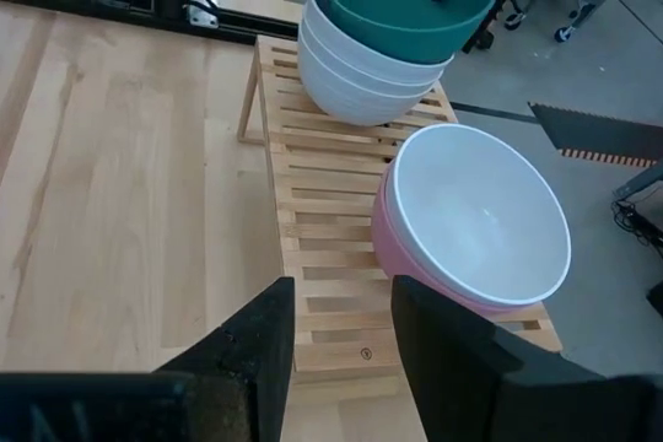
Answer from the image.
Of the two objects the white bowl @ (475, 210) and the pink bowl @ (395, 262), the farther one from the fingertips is the white bowl.
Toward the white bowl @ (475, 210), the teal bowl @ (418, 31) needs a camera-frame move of 2 inches to the right, 6 inches down and 1 inch forward.
